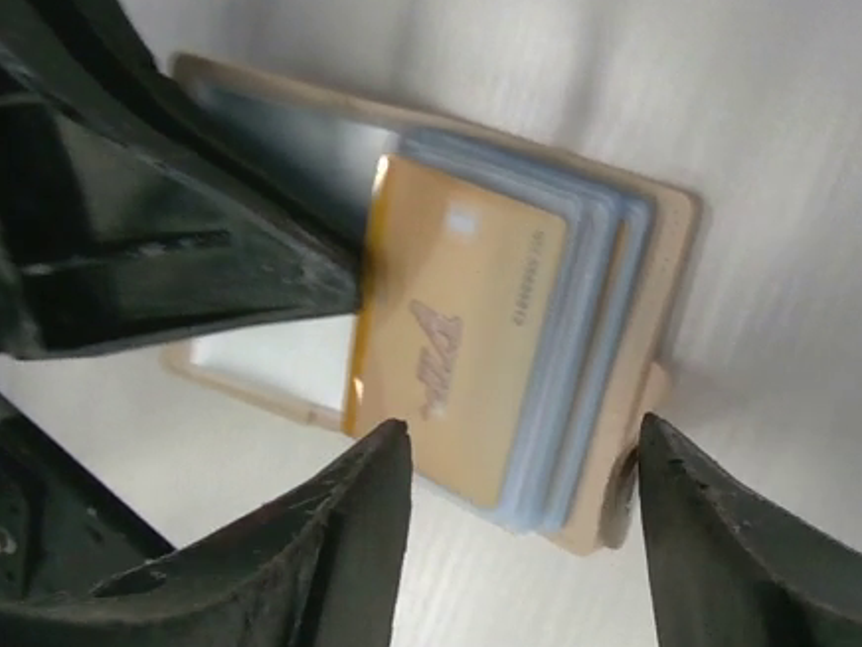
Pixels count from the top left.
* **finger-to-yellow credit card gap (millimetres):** 64
